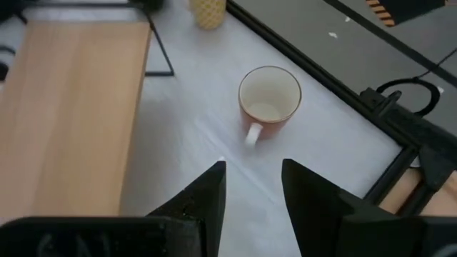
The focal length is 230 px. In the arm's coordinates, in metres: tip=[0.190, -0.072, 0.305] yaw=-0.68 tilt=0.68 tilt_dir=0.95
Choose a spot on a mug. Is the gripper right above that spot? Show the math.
Mug: at (270, 90)
Spot straight below the gripper: (244, 197)
Error right in the picture ≈ 0.039 m
Error up in the picture ≈ 0.147 m
Picture right, in the arm's axes = (cos(yaw), sin(yaw)) = (cos(-0.68), sin(-0.68)) = (0.778, -0.629)
Picture up, in the arm's axes = (-sin(yaw), cos(yaw)) = (0.629, 0.778)
Move = error right × picture right + error up × picture up = 0.039 × (0.778, -0.629) + 0.147 × (0.629, 0.778) = (0.123, 0.090) m
New position = tip + move = (0.190, -0.072) + (0.123, 0.090) = (0.313, 0.018) m
Length of the move = √(0.123² + 0.090²) = 0.152 m
Lined up (within 0.02 m)? 0.152 ≥ 0.02, so no
